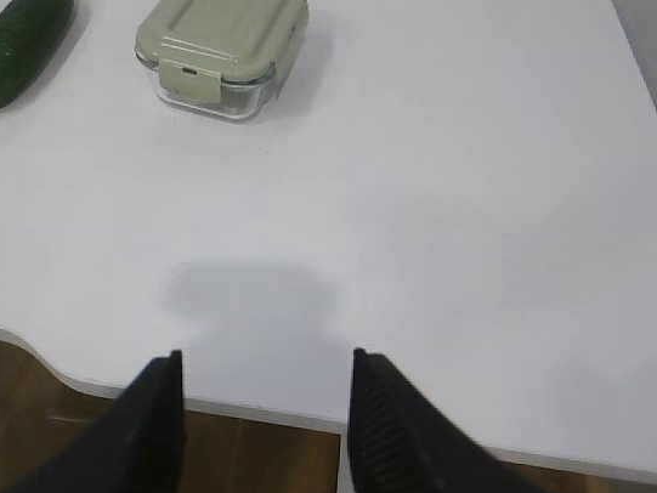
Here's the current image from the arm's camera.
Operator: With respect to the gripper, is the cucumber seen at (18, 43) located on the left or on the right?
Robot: Left
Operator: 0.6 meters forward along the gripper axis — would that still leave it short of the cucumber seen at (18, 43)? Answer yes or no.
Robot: No
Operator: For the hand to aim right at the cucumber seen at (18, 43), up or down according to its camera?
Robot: Up
